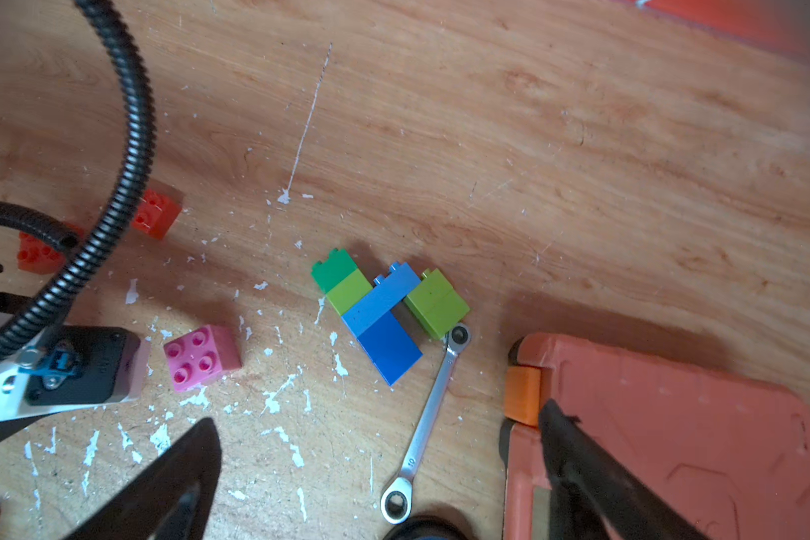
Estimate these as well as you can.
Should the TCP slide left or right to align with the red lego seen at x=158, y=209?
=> left
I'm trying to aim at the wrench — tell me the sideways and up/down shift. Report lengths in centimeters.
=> right: 0.9 centimeters; down: 16.8 centimeters
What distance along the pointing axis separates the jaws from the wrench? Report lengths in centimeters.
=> 7.6 centimeters
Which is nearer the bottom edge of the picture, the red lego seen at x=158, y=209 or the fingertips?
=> the fingertips
